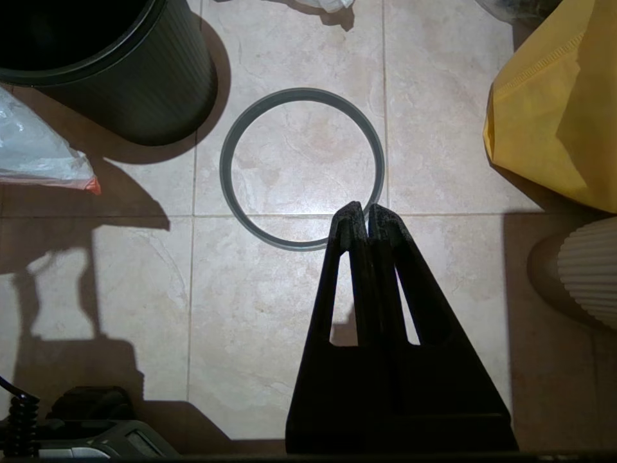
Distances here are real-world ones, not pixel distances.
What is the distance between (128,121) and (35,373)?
1.343 feet

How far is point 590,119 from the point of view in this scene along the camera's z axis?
1.543 ft

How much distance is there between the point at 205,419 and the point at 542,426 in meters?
0.50

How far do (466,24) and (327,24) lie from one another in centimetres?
22.9

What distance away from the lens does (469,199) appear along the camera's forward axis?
63.3cm

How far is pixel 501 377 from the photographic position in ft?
1.97

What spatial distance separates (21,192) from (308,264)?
473 mm

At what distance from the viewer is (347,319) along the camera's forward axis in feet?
2.07

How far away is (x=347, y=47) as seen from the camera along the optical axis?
67.2cm

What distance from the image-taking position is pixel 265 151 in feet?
2.18

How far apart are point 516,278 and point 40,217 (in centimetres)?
74.8

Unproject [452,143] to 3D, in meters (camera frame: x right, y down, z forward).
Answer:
(0.227, -0.141, 0.644)

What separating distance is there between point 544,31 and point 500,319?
0.40 m

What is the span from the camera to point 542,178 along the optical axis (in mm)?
555

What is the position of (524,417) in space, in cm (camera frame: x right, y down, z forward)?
(31.9, 27.6, 59.1)

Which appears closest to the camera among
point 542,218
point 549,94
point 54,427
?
point 54,427

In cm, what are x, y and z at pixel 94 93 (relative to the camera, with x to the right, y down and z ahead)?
(-23.2, -15.0, 46.3)

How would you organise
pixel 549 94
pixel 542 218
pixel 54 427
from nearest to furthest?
pixel 54 427 → pixel 549 94 → pixel 542 218

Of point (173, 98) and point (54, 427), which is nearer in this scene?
point (54, 427)

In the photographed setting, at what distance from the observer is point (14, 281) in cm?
66.6

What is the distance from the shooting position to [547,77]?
49.9cm

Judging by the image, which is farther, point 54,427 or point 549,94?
point 549,94
